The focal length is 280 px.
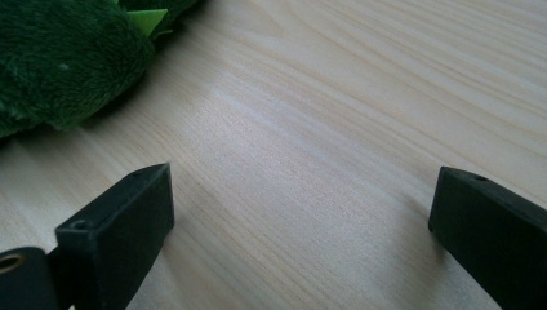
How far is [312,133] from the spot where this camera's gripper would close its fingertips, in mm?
18

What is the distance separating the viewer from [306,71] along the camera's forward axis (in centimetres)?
13.4

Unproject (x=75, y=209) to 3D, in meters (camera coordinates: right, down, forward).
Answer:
(-0.074, 0.021, 0.104)

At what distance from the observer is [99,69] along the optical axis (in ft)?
0.347

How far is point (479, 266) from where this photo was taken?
6.8cm

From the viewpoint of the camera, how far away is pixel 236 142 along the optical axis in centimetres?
11.7

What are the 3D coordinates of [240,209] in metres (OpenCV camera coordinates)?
(-0.012, 0.020, 0.104)

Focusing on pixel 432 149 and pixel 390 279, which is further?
pixel 432 149

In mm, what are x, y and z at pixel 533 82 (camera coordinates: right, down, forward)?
(121, -34, 130)

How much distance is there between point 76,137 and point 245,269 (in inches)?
3.56

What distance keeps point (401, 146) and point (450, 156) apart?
20mm

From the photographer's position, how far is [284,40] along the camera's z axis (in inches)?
5.67

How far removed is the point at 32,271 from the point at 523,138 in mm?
163

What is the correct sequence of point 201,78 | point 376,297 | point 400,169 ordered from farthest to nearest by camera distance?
point 201,78 → point 400,169 → point 376,297

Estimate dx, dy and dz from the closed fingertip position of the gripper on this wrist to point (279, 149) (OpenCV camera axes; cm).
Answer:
(-0.6, -0.9, 0.3)

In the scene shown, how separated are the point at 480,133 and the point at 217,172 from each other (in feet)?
0.364

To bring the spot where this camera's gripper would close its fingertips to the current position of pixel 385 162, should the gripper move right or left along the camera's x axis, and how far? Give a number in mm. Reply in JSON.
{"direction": "right", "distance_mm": 36}

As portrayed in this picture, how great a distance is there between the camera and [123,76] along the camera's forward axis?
0.114 meters

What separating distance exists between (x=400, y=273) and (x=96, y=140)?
0.420 feet

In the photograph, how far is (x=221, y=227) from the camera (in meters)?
0.101

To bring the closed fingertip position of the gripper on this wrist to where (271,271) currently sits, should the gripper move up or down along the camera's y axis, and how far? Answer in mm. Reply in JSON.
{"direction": "down", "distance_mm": 33}

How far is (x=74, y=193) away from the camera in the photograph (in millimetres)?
107

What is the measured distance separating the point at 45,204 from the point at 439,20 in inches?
8.00

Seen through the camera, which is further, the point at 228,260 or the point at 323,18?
the point at 323,18

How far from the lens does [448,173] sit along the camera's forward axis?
0.077 metres

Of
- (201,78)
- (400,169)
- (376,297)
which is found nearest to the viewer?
(376,297)

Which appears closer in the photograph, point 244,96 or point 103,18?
point 103,18
